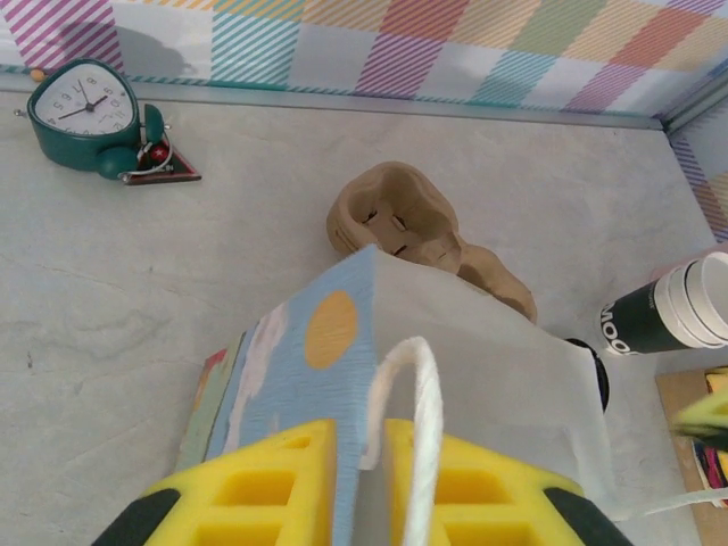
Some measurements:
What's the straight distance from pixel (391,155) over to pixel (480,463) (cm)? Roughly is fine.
50
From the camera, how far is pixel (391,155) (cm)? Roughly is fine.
54
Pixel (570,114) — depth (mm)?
700
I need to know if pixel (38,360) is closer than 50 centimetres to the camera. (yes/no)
Yes.
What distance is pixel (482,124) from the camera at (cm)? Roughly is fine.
61
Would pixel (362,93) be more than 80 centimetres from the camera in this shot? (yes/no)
No.
